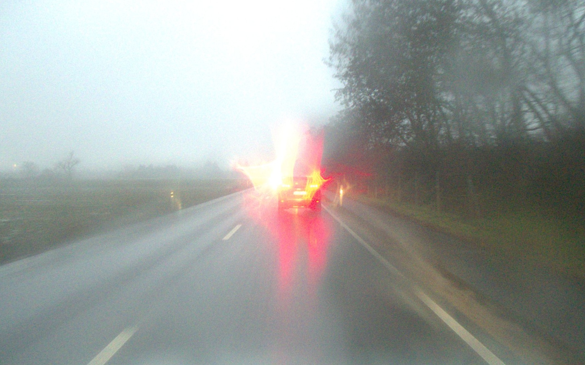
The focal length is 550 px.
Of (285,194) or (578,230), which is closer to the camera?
(578,230)

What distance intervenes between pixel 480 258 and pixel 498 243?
2.79m

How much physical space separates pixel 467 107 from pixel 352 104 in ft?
34.4

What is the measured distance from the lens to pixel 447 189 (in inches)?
1105

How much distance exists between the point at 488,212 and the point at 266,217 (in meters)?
8.66

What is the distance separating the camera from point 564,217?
49.3ft

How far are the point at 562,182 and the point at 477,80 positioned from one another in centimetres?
583

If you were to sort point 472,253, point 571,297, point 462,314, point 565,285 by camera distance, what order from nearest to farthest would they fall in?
point 462,314
point 571,297
point 565,285
point 472,253

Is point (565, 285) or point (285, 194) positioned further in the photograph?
point (285, 194)

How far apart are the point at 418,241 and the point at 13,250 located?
30.5ft

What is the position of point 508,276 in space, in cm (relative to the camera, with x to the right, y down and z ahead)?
(382, 159, 967)

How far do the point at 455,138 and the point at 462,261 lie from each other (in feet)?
62.8

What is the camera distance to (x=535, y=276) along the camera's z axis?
9.63 m

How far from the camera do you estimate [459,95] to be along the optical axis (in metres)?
22.8

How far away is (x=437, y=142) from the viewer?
32.8 metres

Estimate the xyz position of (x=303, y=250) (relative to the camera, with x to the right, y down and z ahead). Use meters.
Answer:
(0.42, 2.48, 21.07)

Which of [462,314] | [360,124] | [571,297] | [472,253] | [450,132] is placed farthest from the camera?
[360,124]

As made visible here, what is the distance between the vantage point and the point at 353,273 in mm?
8591

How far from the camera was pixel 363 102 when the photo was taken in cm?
3467

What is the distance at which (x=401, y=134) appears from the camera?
127 feet

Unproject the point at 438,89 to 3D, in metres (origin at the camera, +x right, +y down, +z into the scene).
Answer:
(6.66, -4.06, 24.81)

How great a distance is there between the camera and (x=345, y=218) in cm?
2120

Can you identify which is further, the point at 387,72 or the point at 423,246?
the point at 387,72
